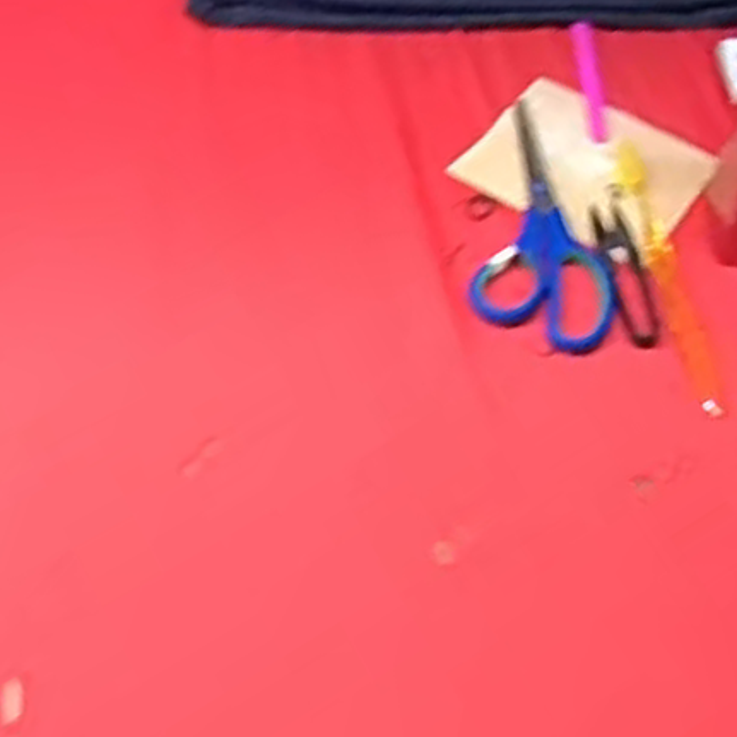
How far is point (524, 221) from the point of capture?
647 millimetres

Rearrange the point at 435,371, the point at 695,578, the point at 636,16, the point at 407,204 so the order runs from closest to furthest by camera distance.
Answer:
the point at 695,578 < the point at 435,371 < the point at 407,204 < the point at 636,16

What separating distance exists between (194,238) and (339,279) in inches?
3.23

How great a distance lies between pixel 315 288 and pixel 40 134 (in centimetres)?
19.4

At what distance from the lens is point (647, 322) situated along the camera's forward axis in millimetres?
622

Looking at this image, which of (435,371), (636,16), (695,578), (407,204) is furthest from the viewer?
(636,16)

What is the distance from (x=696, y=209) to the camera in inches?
25.96

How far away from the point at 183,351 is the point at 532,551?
0.198 metres

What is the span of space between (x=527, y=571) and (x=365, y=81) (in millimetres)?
320

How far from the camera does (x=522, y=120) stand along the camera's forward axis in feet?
2.311

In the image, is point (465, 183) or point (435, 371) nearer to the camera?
point (435, 371)

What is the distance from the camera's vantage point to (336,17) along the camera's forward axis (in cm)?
76.2

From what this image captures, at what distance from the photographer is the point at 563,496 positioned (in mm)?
573

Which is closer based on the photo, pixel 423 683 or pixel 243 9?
pixel 423 683

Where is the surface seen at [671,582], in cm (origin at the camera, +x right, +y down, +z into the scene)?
(13.7, 9.6, 55.0)

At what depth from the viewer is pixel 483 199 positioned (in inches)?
26.42

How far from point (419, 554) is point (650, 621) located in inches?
4.28

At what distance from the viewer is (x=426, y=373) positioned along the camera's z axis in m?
0.603

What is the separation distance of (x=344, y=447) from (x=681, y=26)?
38.2 cm

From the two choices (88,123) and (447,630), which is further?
(88,123)

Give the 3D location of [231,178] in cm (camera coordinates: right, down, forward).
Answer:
(-7.7, -10.7, 66.6)

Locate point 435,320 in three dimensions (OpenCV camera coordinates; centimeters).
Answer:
(3.5, -2.5, 61.9)

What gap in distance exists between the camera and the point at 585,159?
692mm
